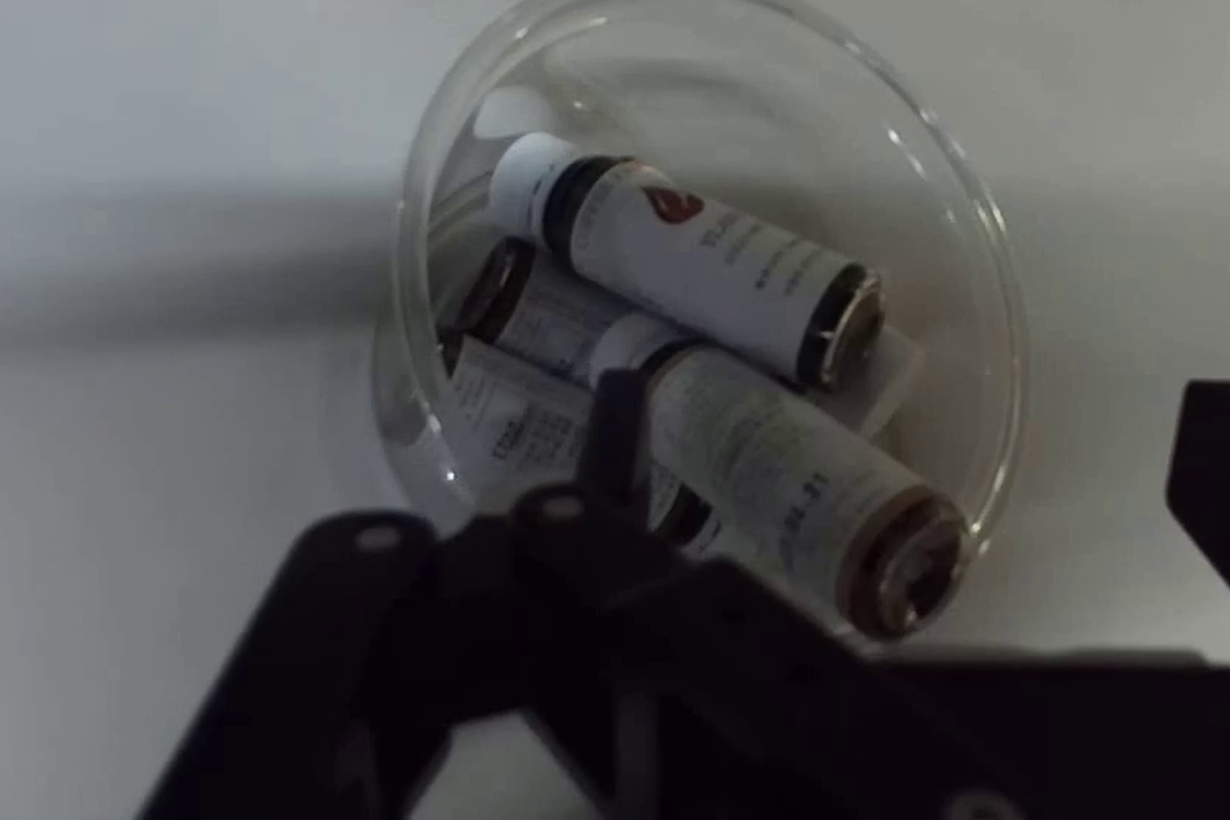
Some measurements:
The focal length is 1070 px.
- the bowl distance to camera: 28 centimetres
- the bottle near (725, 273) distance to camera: 19 centimetres
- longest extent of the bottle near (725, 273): 8 centimetres
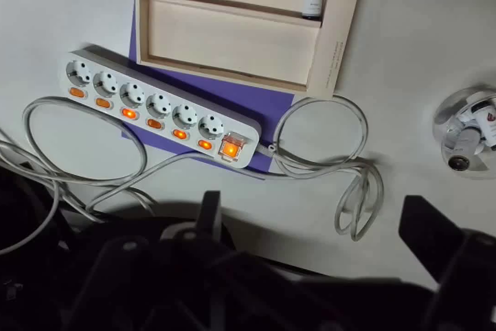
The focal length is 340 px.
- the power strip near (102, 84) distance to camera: 52 centimetres
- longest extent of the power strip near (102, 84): 31 centimetres
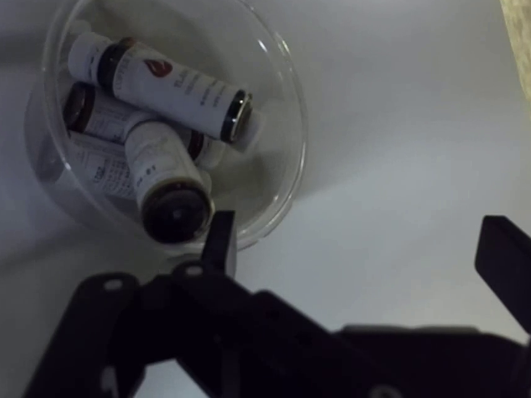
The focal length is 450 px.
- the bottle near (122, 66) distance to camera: 19 centimetres
